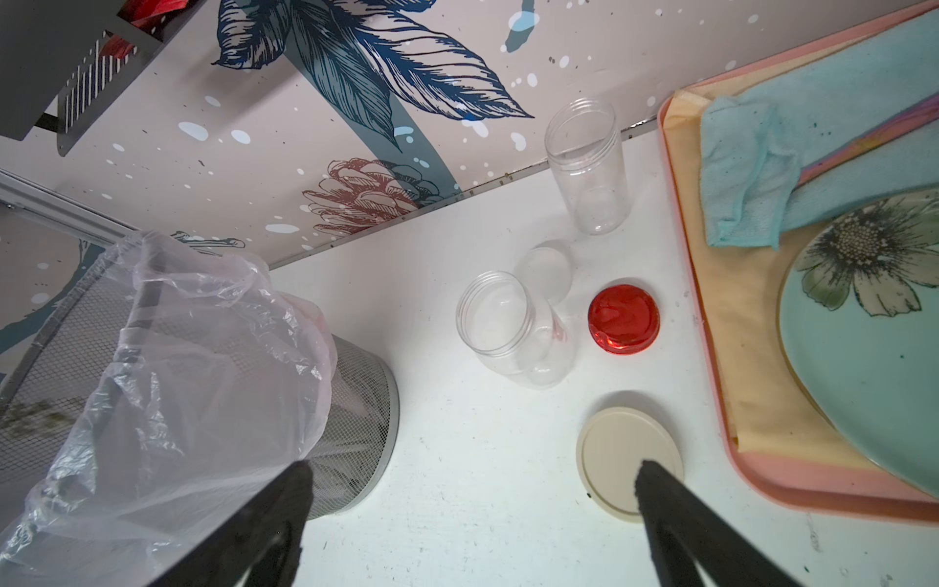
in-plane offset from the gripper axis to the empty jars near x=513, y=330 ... Right 3 centimeters and down 4 centimeters
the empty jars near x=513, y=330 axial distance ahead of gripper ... 14 centimeters
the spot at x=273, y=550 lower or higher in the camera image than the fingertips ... Lower
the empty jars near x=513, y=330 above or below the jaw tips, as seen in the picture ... Above
